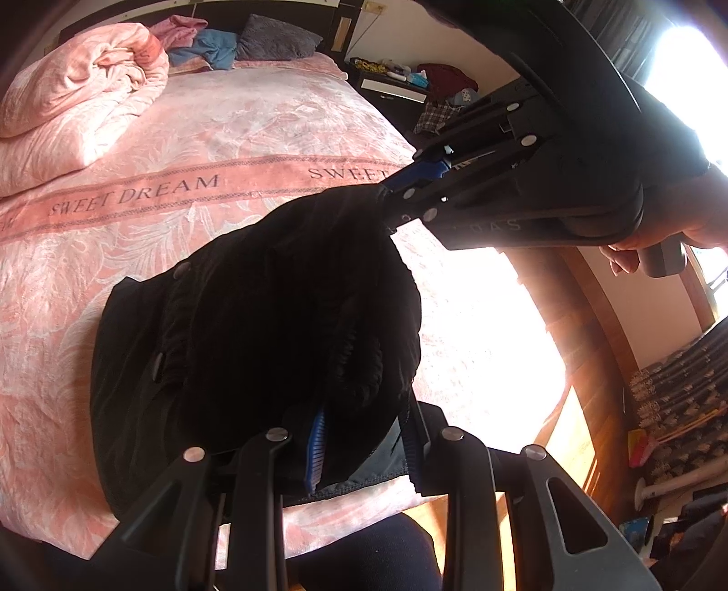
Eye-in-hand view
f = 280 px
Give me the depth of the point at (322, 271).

About 11.2 centimetres

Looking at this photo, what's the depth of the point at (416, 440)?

About 8.0 centimetres

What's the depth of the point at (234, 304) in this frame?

About 11.7 centimetres

